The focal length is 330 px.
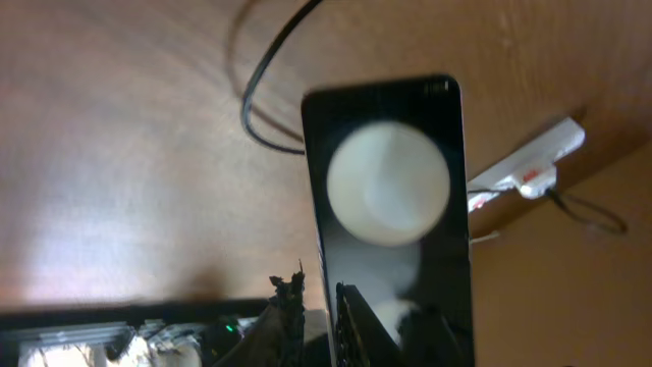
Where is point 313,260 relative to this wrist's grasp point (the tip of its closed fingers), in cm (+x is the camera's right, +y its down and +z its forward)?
(-1.9, 8.3, 40.9)

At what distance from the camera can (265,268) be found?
46.2 cm

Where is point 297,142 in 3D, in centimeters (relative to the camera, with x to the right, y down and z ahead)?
(-2.3, -3.4, 27.1)

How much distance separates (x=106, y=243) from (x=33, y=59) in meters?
0.179

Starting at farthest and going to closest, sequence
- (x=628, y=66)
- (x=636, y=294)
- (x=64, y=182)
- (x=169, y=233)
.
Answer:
(x=636, y=294), (x=628, y=66), (x=169, y=233), (x=64, y=182)

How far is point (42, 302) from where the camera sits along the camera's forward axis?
12.74 inches

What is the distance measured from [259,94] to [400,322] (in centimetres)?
16.1

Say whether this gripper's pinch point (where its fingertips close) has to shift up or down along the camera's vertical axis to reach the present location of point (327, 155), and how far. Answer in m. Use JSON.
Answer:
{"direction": "up", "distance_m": 0.047}

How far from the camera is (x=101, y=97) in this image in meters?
0.179

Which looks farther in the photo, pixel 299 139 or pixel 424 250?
pixel 299 139

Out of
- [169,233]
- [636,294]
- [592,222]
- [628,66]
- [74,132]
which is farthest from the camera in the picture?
[592,222]

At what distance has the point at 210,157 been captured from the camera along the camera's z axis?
0.248 meters

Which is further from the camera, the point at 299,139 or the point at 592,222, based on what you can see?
the point at 592,222

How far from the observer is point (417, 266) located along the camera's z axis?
0.524 feet

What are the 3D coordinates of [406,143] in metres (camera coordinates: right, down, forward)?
(0.036, -0.019, 0.150)

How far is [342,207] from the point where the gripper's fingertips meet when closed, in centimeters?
6.7

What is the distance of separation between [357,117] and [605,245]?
2.612 feet

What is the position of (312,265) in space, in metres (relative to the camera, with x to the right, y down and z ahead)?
(-0.023, 0.128, 0.519)

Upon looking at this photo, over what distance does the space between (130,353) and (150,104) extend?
37.6 centimetres

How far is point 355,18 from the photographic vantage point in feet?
0.652

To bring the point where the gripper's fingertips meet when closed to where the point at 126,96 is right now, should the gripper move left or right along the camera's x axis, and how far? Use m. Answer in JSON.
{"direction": "left", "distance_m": 0.112}

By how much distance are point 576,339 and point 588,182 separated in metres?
0.340

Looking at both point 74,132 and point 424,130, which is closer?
point 424,130

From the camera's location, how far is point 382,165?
153 millimetres

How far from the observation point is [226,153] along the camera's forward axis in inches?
9.90

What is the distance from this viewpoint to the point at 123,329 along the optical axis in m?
0.401

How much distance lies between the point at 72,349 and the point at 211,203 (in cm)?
26.7
